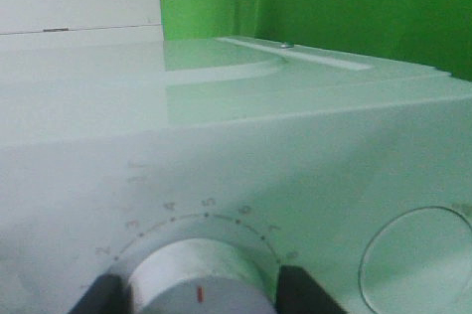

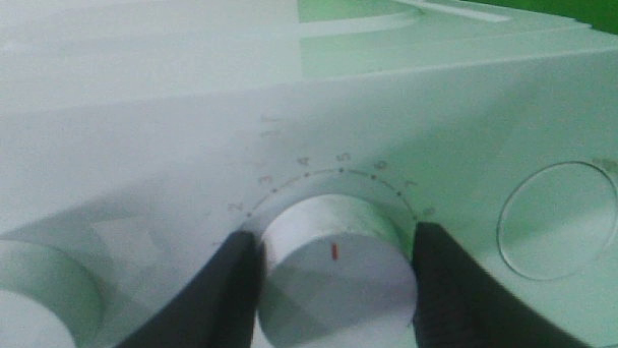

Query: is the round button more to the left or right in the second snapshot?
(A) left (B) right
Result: (B)
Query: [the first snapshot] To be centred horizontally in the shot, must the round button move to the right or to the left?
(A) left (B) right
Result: (A)
